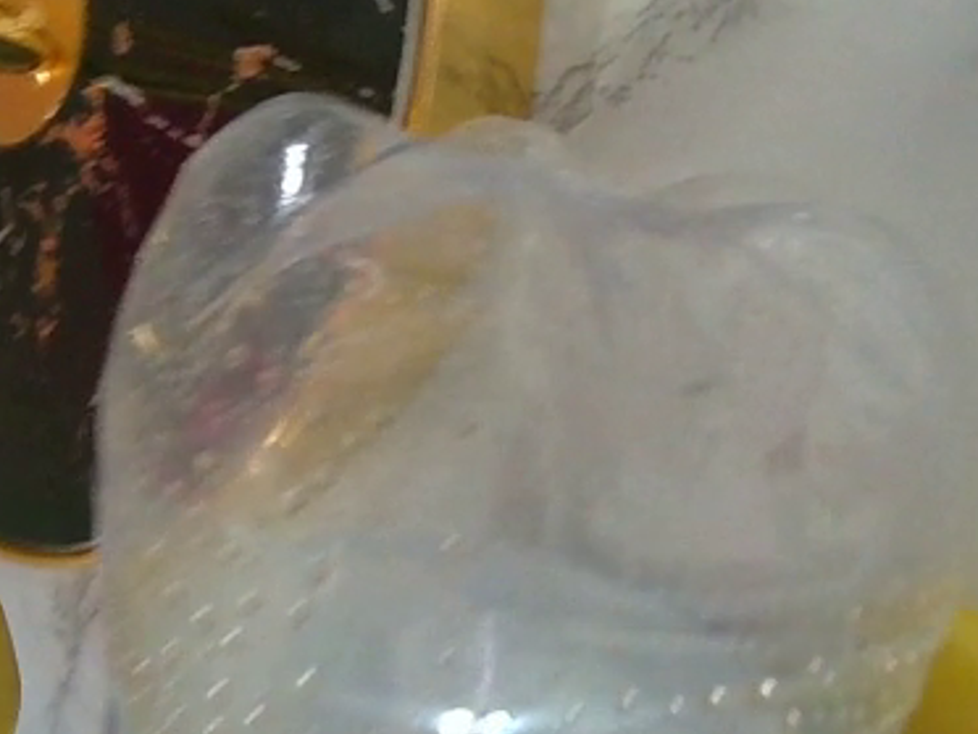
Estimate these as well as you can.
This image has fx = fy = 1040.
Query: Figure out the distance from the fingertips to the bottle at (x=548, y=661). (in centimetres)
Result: 1.7 centimetres
